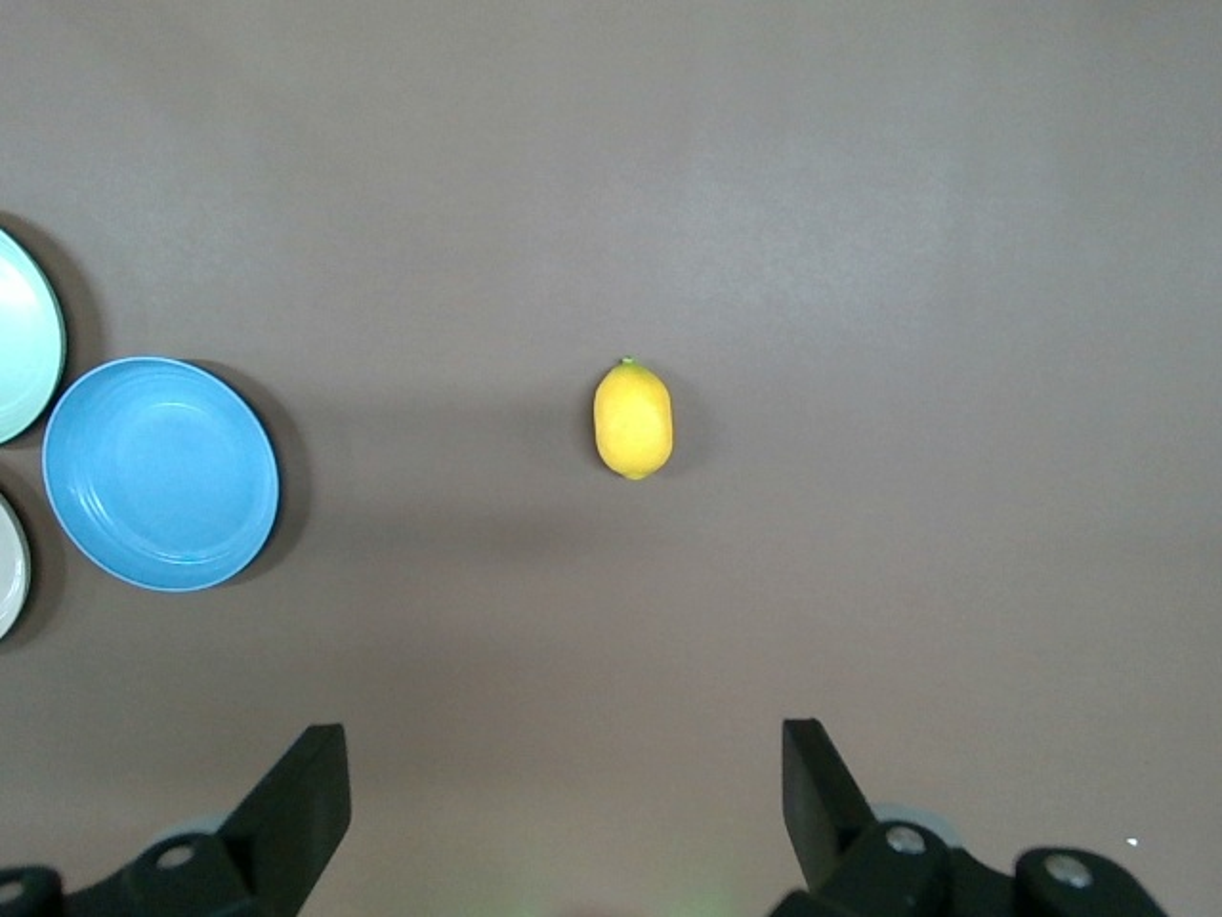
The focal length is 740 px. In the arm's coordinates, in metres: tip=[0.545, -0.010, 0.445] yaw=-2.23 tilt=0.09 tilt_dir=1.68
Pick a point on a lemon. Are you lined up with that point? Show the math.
Lemon: at (634, 434)
Where the gripper would land: (631, 447)
Offset right in the image ≈ 0.003 m
Offset up in the image ≈ 0.011 m
Image right, in the arm's axes = (cos(yaw), sin(yaw)) = (cos(-2.23), sin(-2.23)) = (-0.612, -0.790)
Image up, in the arm's axes = (-sin(yaw), cos(yaw)) = (0.790, -0.612)
Move = offset right × image right + offset up × image up = 0.003 × (-0.612, -0.790) + 0.011 × (0.790, -0.612) = (0.007, -0.009) m
Goal = tip + move = (0.545, -0.010) + (0.007, -0.009) = (0.552, -0.019) m
Length of the move = √(0.007² + (-0.009)²) = 0.011 m
Lined up (within 0.02 m)? 0.011 < 0.02, so yes
